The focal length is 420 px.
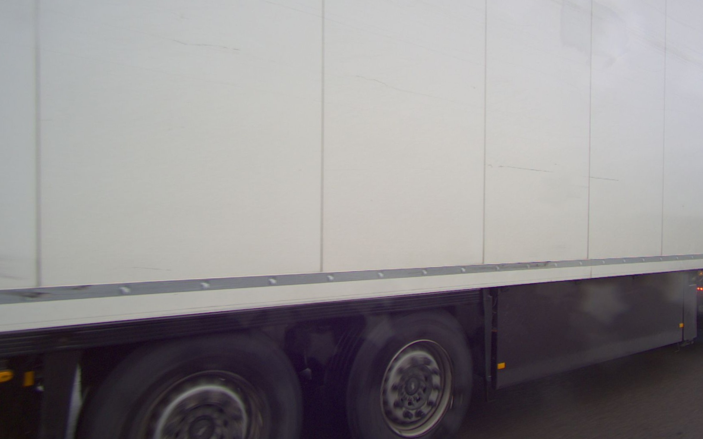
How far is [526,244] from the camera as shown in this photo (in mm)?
3133

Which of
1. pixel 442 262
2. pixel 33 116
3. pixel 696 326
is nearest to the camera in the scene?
pixel 33 116

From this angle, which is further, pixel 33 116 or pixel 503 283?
pixel 503 283

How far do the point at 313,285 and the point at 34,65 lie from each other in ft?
4.65

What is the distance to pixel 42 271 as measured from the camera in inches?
63.7

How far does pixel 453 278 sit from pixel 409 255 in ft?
1.44

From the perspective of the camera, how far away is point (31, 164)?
62.7 inches

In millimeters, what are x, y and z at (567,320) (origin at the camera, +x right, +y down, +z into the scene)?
(1556, 698, 3052)

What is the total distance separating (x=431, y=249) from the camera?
266cm

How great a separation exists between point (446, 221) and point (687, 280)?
10.1ft

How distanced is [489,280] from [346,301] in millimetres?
1099

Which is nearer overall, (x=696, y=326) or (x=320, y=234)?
(x=320, y=234)

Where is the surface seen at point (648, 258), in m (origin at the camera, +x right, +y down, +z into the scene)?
(2.76, 0.34, 3.96)

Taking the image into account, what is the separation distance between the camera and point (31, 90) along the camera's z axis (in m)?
1.62

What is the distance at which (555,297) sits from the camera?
343 centimetres

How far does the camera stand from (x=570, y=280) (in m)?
3.27

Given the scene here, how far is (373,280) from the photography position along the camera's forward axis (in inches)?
92.4

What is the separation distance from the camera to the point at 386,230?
2.45m

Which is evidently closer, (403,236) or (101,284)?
(101,284)

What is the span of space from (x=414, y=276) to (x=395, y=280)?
139 mm

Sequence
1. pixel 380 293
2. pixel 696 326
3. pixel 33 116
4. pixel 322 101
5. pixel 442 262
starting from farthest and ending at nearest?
pixel 696 326
pixel 442 262
pixel 380 293
pixel 322 101
pixel 33 116

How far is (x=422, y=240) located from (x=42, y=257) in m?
1.88

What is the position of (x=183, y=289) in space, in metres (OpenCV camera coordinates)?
(-0.72, 0.29, 1.81)
